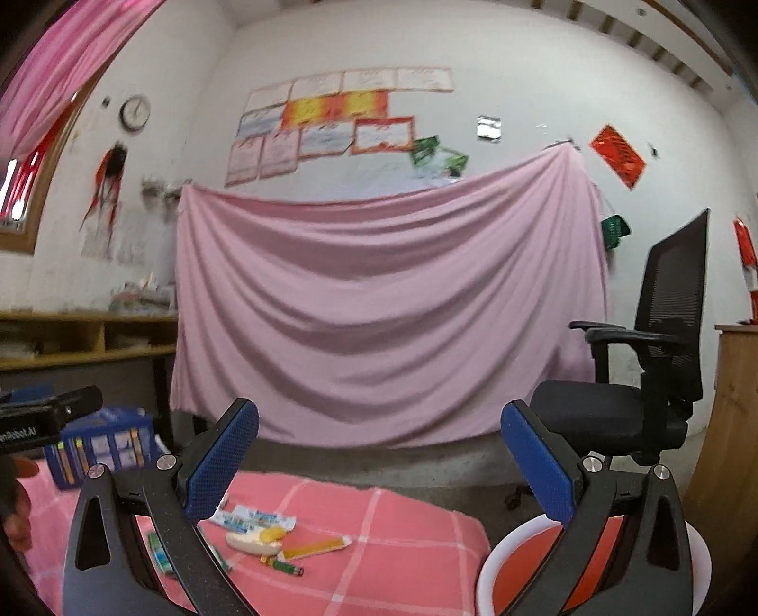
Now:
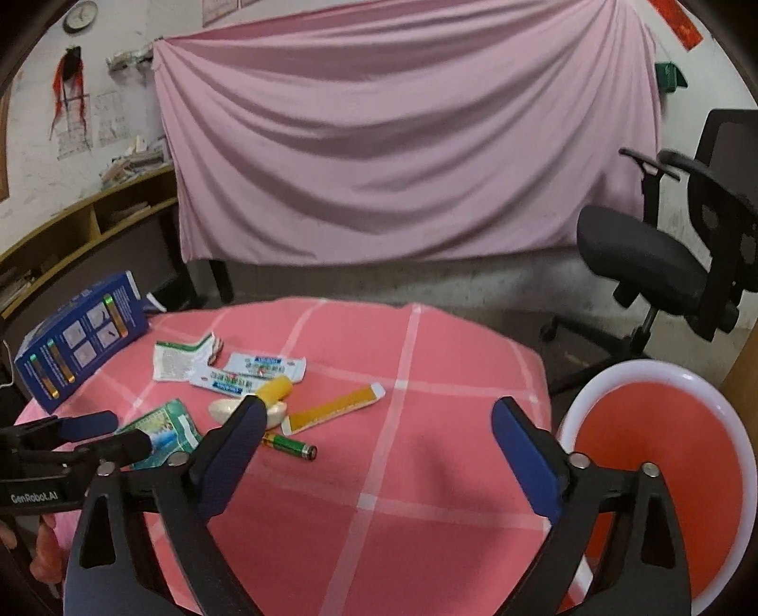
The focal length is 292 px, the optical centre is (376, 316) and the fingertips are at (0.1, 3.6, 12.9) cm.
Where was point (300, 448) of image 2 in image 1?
[292, 569]
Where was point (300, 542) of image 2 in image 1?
out of view
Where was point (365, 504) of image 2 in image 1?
[336, 599]
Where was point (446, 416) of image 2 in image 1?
[394, 558]
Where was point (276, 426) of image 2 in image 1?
[274, 555]
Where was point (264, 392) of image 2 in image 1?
[263, 534]
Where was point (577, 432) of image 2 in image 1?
[500, 568]
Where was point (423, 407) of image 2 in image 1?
[378, 553]
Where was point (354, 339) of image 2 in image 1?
[330, 509]
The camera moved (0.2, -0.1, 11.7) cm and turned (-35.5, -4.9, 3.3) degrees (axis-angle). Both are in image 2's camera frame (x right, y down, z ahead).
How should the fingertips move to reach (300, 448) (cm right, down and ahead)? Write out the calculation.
In image 1: (292, 569)
Lens distortion: too large to triangulate
Depth ≈ 15.7 cm
Right of the camera ≈ -4.5 cm
Down from the camera ≈ 7.9 cm
From the fingertips = (right, down, depth) - fingertips = (-4.5, 7.9, 15.7) - (0.1, 3.6, 12.9) = (-4.6, 4.3, 2.8) cm
Would the fingertips close on that exact spot? no
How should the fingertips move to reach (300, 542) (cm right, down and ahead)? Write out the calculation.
In image 1: out of view, so can't triangulate
Depth ≈ 11.0 cm
Right of the camera ≈ -3.8 cm
Down from the camera ≈ 11.4 cm
From the fingertips = (right, down, depth) - fingertips = (-3.8, 11.4, 11.0) - (0.1, 3.6, 12.9) = (-3.9, 7.8, -1.9) cm
Would the fingertips close on that exact spot? no
